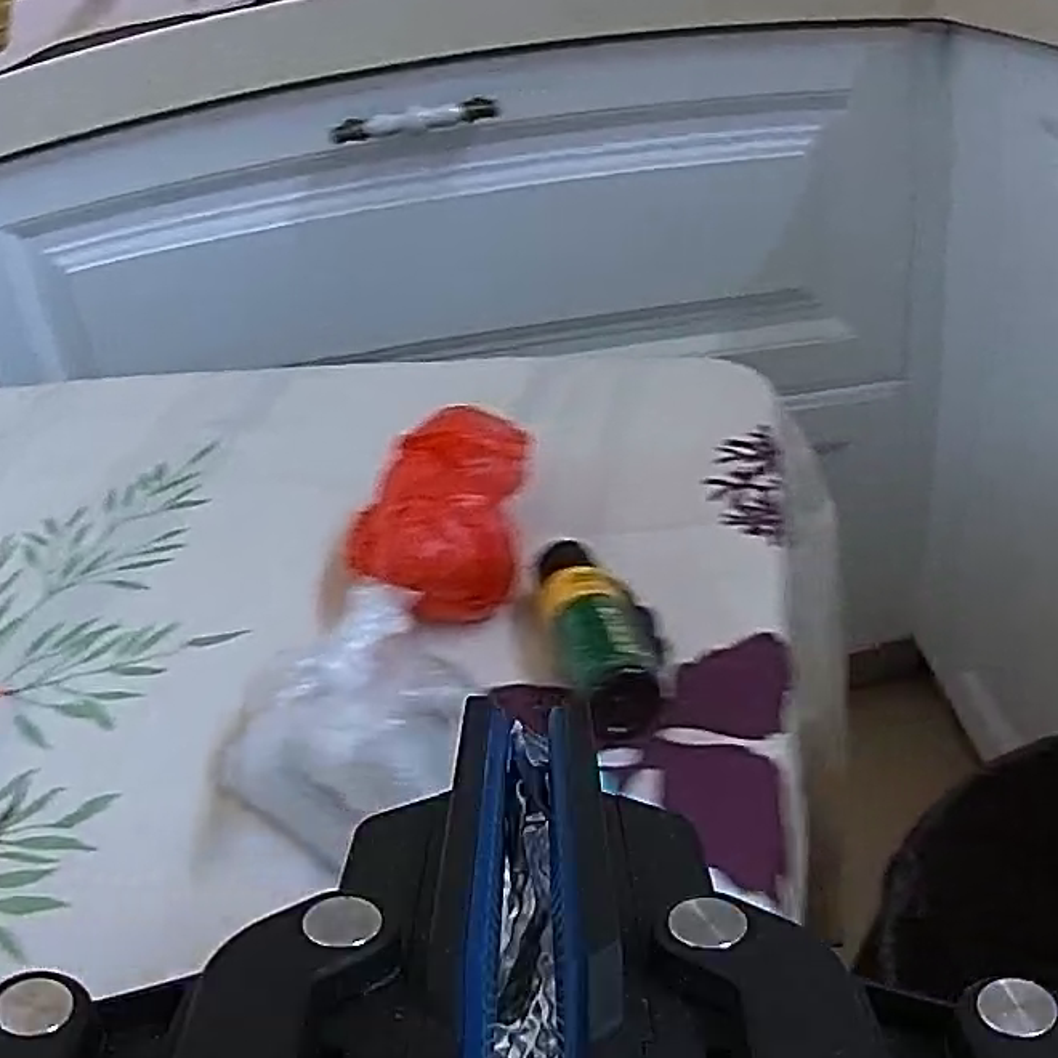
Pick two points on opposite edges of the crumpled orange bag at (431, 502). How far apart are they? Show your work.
Actual span ~ 4.9 cm
Endpoints: (380, 474), (520, 552)
Span in the image = sqrt((520 - 380)**2 + (552 - 474)**2) = 160 px
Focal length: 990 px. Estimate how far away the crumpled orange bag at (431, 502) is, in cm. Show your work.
Depth = focal length * actual span / span in the image = 990 * 4.9 / 160 = 30.3 cm
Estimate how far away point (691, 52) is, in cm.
65.9
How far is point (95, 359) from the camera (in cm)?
73.5
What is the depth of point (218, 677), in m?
0.292
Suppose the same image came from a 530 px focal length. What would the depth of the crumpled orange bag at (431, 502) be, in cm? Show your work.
Depth = focal length * actual span / span in the image = 530 * 4.9 / 160 = 16.2 cm
